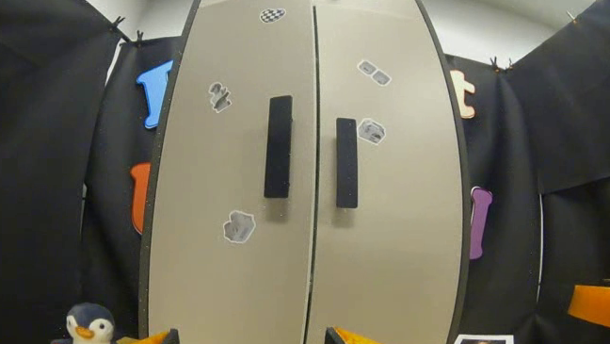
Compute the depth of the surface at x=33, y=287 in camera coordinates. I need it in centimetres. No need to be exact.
about 56 cm
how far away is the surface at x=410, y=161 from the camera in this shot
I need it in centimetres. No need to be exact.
about 43 cm
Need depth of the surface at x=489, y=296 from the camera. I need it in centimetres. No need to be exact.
about 82 cm
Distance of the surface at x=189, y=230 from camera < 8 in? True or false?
false
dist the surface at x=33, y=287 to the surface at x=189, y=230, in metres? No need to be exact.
about 0.74 m
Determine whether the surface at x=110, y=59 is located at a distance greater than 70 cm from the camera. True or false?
true
